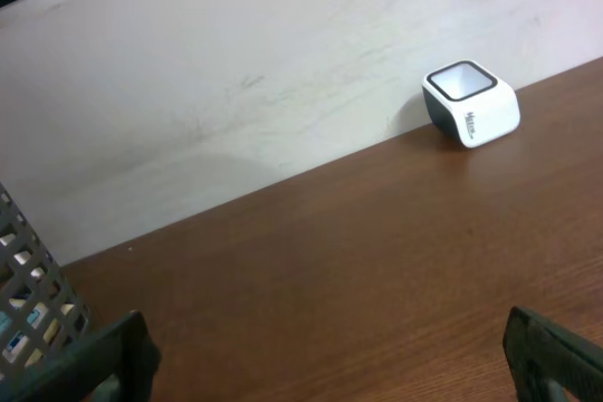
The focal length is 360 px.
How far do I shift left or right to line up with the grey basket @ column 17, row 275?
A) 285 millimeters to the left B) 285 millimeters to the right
A
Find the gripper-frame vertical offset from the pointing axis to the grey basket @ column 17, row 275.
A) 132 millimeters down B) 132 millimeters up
A
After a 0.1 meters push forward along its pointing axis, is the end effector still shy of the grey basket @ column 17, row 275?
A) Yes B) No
A
